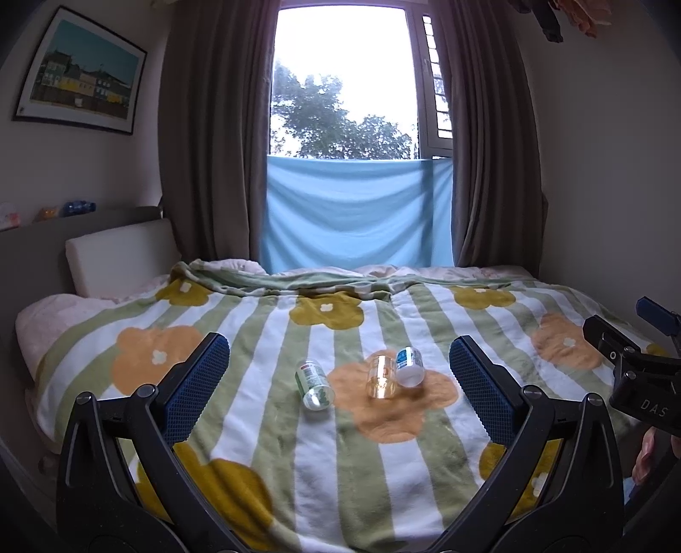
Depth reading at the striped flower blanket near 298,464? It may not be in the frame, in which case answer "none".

31.1 cm

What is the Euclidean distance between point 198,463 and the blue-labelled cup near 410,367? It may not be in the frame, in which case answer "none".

43.5 cm

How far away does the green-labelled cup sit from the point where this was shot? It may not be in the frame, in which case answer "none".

43.5 cm

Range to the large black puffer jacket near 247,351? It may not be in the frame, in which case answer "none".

none

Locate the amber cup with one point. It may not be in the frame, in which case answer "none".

381,377

